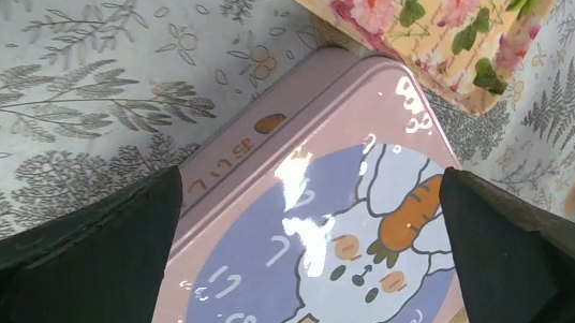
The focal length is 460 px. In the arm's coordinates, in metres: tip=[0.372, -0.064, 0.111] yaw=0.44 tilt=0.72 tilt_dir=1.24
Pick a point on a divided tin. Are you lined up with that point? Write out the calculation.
Divided tin: pixel (308, 290)
Going straight down, the gripper lands at: (210, 96)
Offset right in the picture ≈ 0.022 m
Offset up in the picture ≈ -0.085 m
Picture right, in the arm's axes = (cos(yaw), sin(yaw)) = (cos(0.44), sin(0.44)) = (0.905, 0.426)
Picture up, in the arm's axes = (-sin(yaw), cos(yaw)) = (-0.426, 0.905)
Move = offset right × picture right + offset up × picture up = 0.022 × (0.905, 0.426) + (-0.085) × (-0.426, 0.905) = (0.056, -0.068) m
Target = tip + move = (0.372, -0.064) + (0.056, -0.068) = (0.428, -0.132) m
Distance to move = √(0.056² + (-0.068)²) = 0.088 m
Lined up (within 0.02 m)? 0.088 ≥ 0.02, so no
